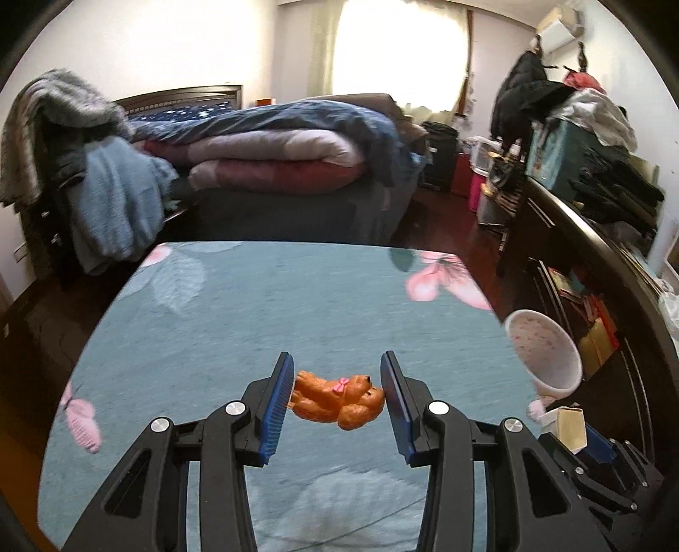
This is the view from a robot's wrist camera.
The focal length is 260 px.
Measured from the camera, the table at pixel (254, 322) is 29.0 cm away.
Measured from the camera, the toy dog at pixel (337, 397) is 11.2 cm away.
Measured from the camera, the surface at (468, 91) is 192.3 cm away.
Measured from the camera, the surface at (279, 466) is 17.1 cm away.
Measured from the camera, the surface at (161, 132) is 71.7 cm away.
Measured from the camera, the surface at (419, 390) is 8.3 cm away.
